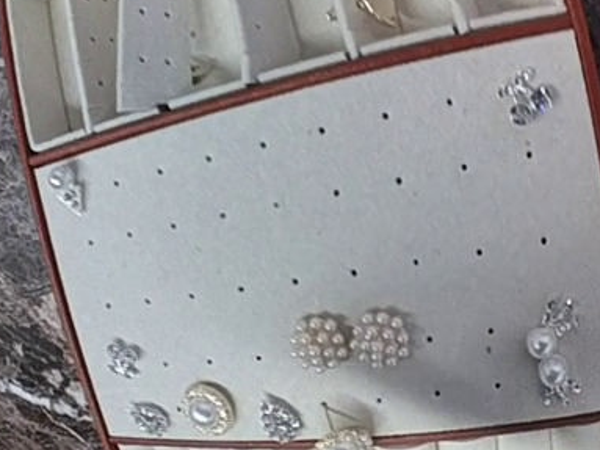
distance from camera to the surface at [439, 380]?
4.7 in
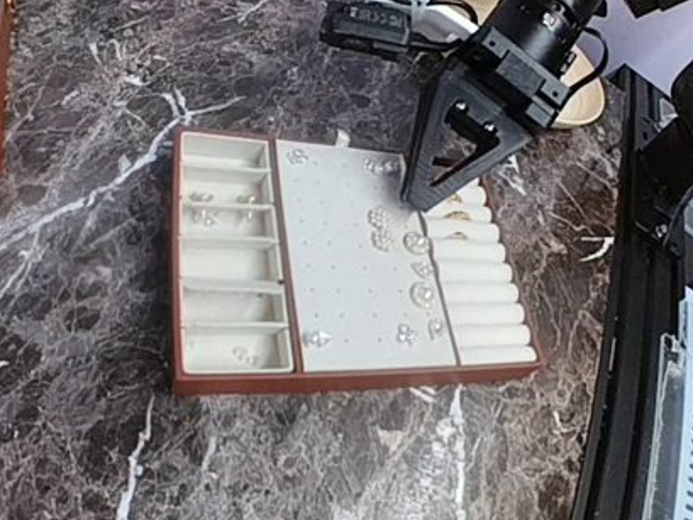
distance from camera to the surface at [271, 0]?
18.4 in
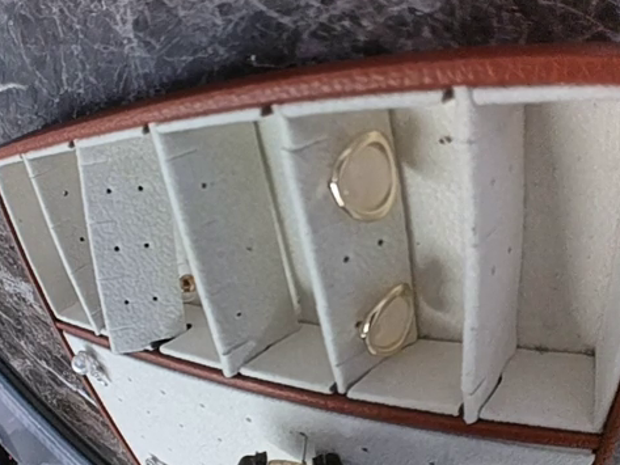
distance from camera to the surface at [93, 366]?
4.8 in
